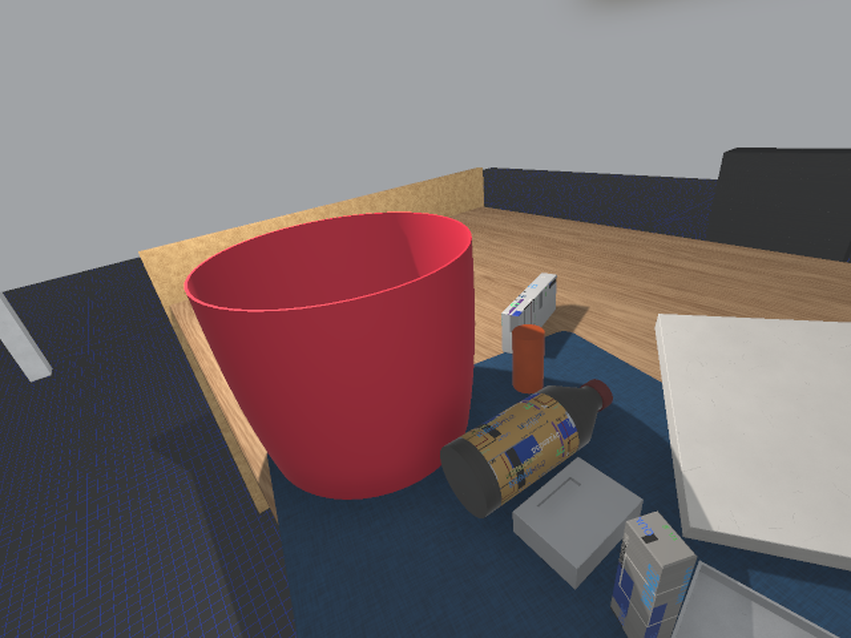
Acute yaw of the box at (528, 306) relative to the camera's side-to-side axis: 55°
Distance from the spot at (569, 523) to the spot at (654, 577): 91 mm
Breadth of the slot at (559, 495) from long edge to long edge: 11 mm
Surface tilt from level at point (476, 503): 90°
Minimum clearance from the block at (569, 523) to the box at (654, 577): 22 mm
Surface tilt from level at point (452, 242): 90°
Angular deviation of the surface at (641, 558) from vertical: 0°
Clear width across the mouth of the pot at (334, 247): 249 mm
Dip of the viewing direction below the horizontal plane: 28°
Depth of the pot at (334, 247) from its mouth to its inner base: 200 mm
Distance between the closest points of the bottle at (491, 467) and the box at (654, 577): 89 mm
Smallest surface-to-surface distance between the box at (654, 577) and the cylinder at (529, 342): 224 mm
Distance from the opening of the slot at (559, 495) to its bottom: 4 mm
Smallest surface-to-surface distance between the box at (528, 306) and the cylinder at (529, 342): 44 mm
